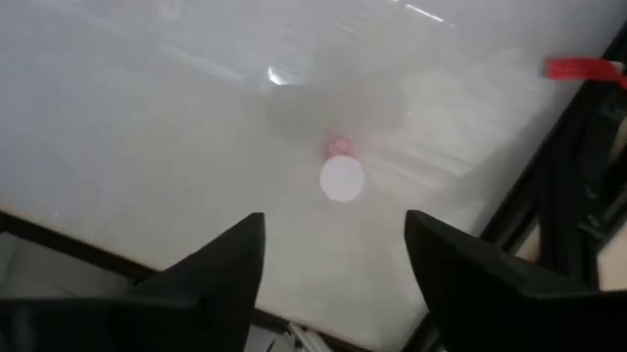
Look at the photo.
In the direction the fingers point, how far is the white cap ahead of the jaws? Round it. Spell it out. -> Eight centimetres.
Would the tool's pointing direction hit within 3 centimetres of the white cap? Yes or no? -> Yes.
